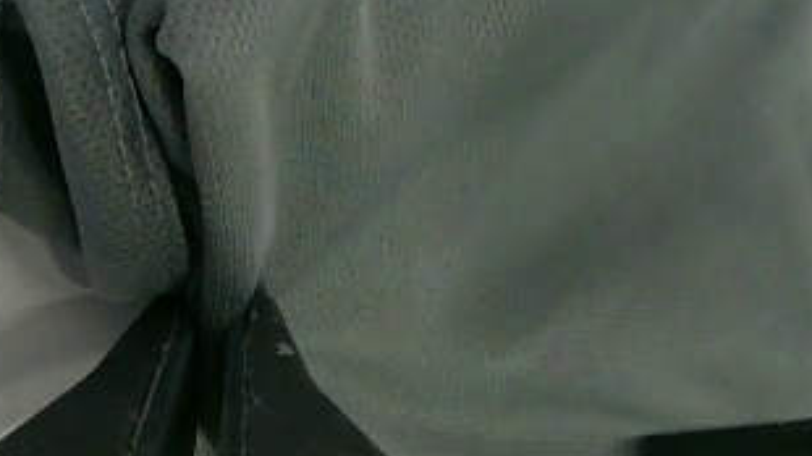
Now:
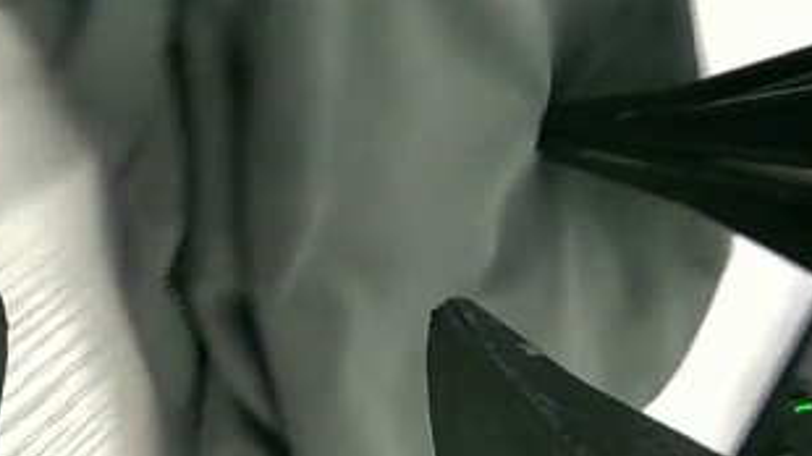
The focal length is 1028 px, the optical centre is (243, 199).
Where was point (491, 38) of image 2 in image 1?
moved
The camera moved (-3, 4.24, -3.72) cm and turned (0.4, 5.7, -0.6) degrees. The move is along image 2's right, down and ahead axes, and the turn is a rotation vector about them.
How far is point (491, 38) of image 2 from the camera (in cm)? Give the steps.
Same point in image 1: it moved, so can't triangulate
Depth by eye ≈ 18.8 cm
